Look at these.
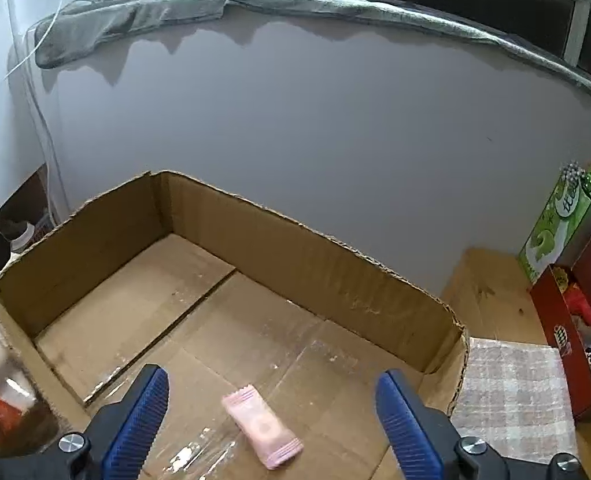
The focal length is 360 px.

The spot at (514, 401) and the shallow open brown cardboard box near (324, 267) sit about 0.17 metres from each other.
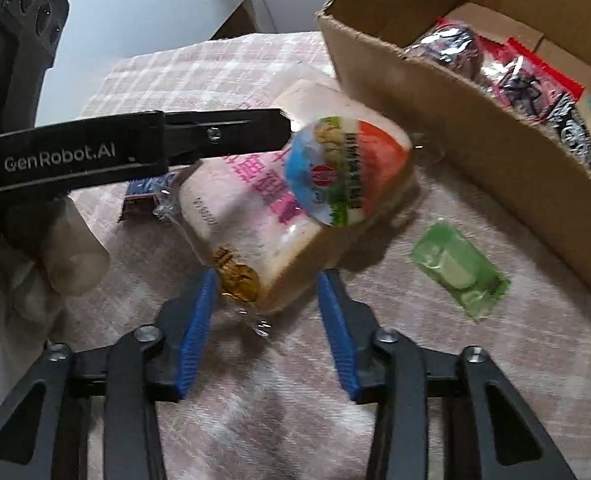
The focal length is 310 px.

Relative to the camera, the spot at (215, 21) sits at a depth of 0.52 metres.
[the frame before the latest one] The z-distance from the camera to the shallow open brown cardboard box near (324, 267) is 0.23 metres.
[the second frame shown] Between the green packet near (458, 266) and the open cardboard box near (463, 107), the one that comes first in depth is the open cardboard box.
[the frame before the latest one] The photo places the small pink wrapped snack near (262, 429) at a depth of 0.17 metres.
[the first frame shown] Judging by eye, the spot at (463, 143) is 0.57 metres from the camera.
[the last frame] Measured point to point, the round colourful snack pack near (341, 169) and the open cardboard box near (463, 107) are 0.05 metres apart.
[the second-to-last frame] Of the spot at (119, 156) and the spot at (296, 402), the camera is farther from the spot at (119, 156).
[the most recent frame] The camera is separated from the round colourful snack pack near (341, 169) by 0.11 metres.
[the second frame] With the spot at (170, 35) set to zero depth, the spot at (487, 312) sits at -0.33 metres.
